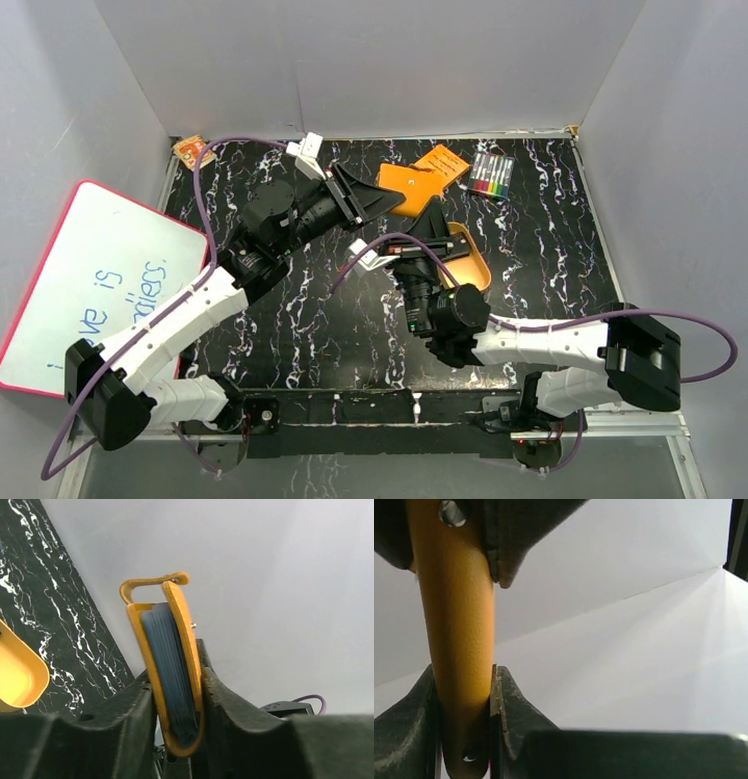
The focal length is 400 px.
the card holder at pixel (459, 612) depth from viewpoint: 3 in
depth reading for point (671, 506): 31 in
3D distance between point (706, 680) and the card holder at pixel (459, 612): 28 in
